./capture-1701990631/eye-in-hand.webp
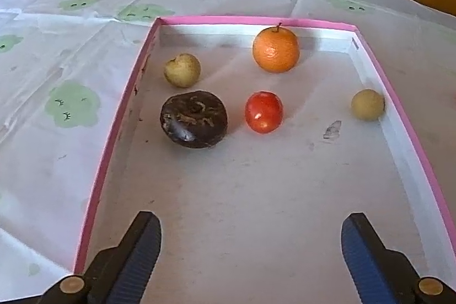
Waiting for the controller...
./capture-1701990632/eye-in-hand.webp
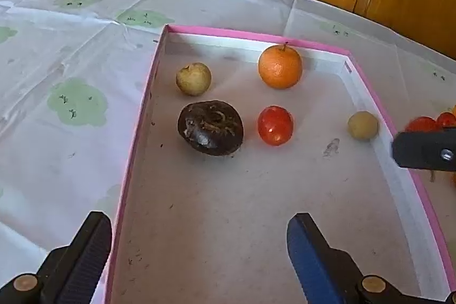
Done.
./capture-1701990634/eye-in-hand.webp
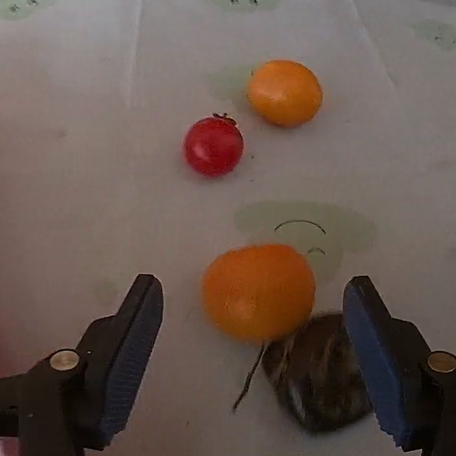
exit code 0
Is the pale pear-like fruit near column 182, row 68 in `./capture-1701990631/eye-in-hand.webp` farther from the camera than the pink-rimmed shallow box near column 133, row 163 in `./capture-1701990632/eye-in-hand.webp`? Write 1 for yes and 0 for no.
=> 1
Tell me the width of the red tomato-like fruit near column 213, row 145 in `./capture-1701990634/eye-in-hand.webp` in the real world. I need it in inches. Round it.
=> 1 inch.
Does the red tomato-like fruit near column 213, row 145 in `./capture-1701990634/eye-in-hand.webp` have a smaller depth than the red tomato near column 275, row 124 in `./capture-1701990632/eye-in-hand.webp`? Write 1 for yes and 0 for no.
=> 1
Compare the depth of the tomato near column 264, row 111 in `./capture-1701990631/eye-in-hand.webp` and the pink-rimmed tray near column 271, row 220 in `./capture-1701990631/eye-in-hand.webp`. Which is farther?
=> The tomato.
